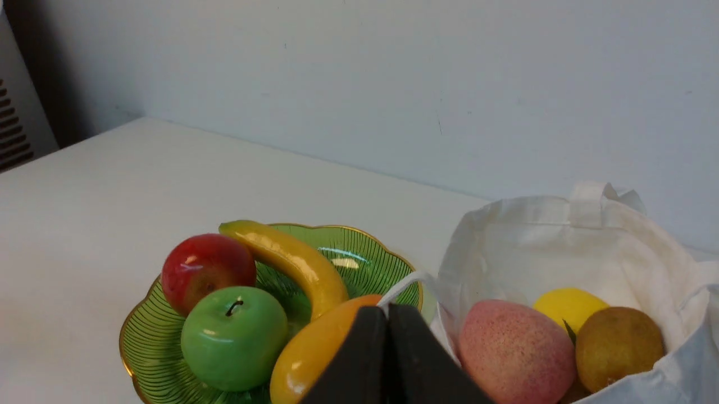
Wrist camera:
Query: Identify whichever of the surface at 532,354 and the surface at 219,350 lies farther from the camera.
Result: surface at 219,350
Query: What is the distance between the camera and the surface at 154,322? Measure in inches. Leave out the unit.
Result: 18.2
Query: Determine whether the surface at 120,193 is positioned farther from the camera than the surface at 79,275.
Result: yes
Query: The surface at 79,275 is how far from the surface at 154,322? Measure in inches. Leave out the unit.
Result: 7.3
